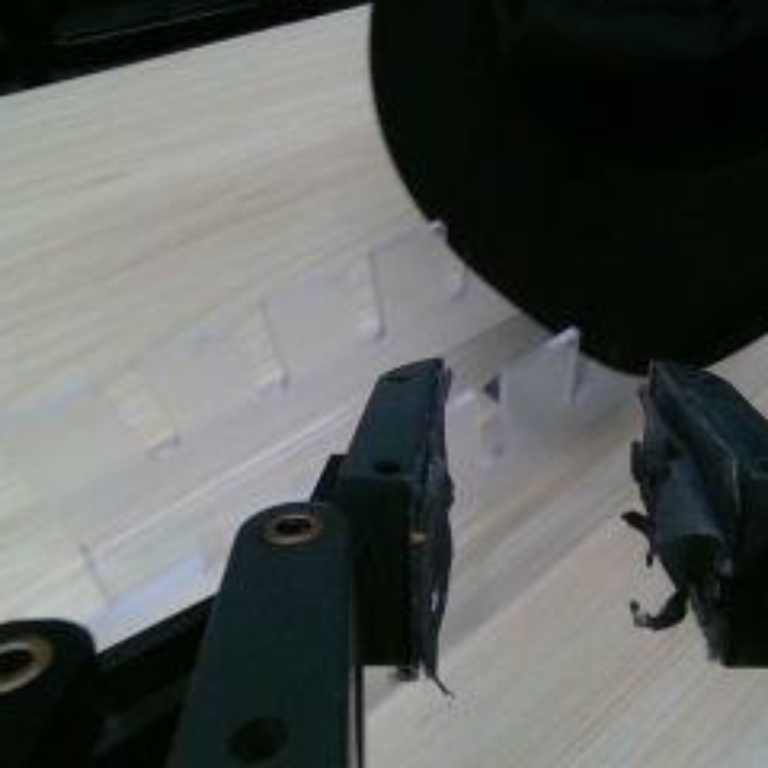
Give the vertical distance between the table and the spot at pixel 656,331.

8.2 centimeters

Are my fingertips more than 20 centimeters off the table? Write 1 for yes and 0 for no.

0

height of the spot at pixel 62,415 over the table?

6.4 centimeters

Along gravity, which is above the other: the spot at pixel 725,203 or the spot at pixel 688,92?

the spot at pixel 688,92

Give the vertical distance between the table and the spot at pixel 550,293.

7.0 centimeters

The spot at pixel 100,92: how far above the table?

0.0 centimeters

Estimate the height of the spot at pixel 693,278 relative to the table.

9.9 centimeters

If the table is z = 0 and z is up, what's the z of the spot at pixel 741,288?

10.4 centimeters

